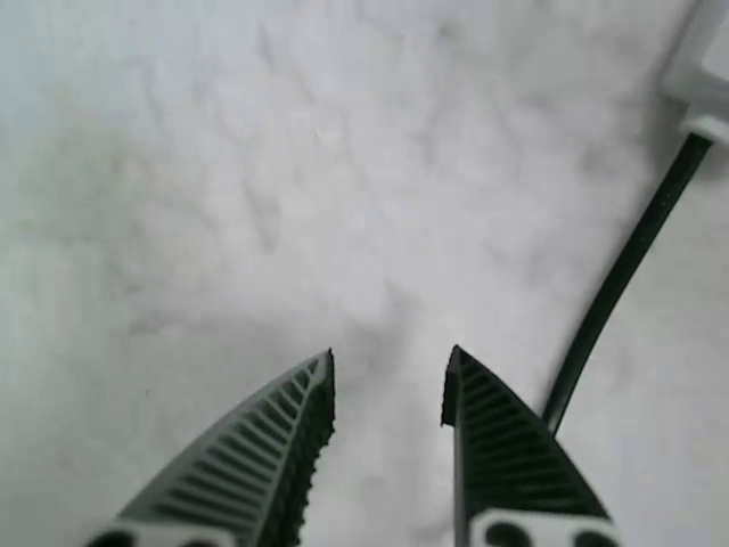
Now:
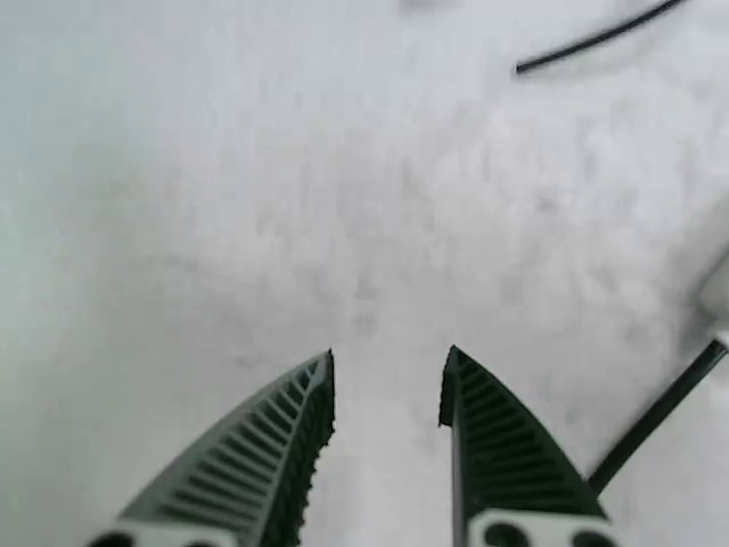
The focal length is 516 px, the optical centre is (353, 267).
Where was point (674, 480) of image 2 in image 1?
[675, 325]
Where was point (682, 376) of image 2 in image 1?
[659, 195]
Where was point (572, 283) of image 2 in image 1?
[493, 116]
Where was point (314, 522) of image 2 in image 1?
hidden
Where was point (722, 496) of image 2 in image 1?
out of view
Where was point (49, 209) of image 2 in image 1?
out of view
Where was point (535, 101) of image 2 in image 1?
out of view
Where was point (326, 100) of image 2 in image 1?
out of view
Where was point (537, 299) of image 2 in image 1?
[454, 151]
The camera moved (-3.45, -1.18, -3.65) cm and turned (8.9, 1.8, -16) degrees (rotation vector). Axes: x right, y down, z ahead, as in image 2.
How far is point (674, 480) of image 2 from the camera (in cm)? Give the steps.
Same point in image 1: (675, 325)
Lens distortion: small
Without the rotation = (675, 325) rotated by (-8.9, -1.8, 16) degrees = (626, 493)
Parallax in x = 626 − 674 = -48 px
Pixels from centre = 626 − 353 = 273 px
Depth = (focal length × move right − pixels from centre × move ahead) / parallax = (516 × (-3.45) − 273 × (-3.65)) / (-48) = (-1780.2 − (-996.45)) / (-48) = -783.75 / (-48) = 16.3 cm
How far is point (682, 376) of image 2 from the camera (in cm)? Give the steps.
Same point in image 1: (659, 195)
Lens distortion: small
Without the rotation = (659, 195) rotated by (-8.9, -1.8, 16) degrees = (635, 359)
Parallax in x = 635 − 682 = -47 px
Pixels from centre = 635 − 353 = 282 px
Depth = (focal length × move right − pixels from centre × move ahead) / parallax = (516 × (-3.45) − 282 × (-3.65)) / (-47) = (-1780.2 − (-1029.3)) / (-47) = -750.9 / (-47) = 16.0 cm
